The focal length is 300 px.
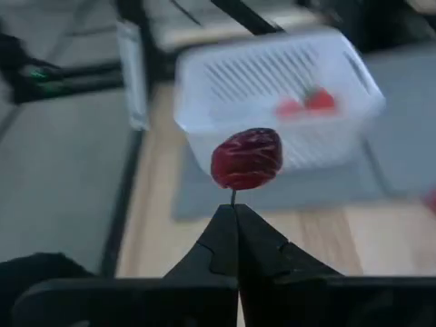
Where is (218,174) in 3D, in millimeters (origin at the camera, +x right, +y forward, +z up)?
(0, 112, -4)

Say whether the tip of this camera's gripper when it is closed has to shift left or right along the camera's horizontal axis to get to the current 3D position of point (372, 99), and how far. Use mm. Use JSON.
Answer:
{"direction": "right", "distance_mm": 137}

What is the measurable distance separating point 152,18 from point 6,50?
0.235 metres

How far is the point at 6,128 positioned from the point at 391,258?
2213mm

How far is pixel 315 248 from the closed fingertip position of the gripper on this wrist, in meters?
0.198

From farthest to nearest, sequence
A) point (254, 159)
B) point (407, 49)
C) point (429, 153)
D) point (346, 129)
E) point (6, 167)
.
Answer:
point (6, 167)
point (407, 49)
point (429, 153)
point (346, 129)
point (254, 159)

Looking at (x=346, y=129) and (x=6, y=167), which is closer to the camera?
(x=346, y=129)

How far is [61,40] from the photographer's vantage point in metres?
2.551

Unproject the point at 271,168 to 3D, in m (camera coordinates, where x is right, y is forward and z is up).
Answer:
(0.020, 0.113, -0.002)

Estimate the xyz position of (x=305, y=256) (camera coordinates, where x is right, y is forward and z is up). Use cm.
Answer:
(2.0, 6.7, -2.1)

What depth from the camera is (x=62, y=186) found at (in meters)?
1.449

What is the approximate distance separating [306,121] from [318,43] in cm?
14.8

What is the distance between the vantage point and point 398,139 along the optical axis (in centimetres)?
34.0

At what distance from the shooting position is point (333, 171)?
326 mm

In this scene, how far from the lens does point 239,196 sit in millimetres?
323

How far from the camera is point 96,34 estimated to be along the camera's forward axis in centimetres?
243.0

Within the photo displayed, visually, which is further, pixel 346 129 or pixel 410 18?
pixel 410 18

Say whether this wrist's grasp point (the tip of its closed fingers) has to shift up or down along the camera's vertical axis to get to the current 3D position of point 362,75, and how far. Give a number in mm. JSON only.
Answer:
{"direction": "up", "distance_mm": 108}

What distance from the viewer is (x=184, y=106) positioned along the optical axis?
0.327 metres

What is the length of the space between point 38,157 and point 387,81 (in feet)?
5.693

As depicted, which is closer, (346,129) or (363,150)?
(346,129)

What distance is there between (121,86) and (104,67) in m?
0.061

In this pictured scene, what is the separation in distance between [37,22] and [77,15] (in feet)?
1.720

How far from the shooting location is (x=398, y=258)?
263mm

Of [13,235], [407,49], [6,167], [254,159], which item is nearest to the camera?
[254,159]

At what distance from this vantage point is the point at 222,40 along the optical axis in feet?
1.731

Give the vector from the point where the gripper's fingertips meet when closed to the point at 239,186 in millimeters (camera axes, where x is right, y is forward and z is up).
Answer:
(3, 4, 11)
